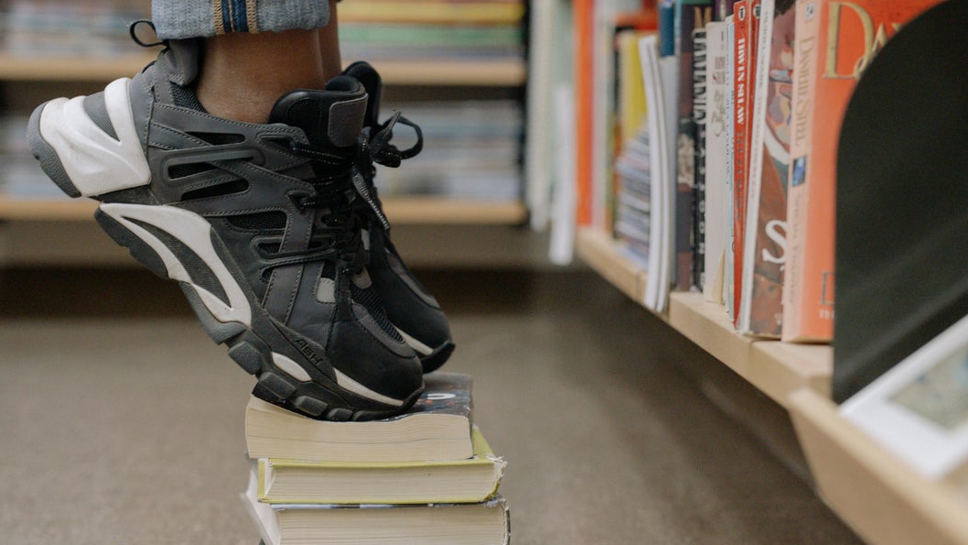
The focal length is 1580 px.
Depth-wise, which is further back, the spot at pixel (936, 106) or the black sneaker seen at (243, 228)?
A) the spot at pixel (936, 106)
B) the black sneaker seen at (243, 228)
B) the black sneaker seen at (243, 228)

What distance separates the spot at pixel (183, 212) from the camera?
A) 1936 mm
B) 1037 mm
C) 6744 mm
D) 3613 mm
B) 1037 mm

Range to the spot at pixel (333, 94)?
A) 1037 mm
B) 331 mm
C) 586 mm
A) 1037 mm

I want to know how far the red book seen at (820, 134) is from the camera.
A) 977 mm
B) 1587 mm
A) 977 mm

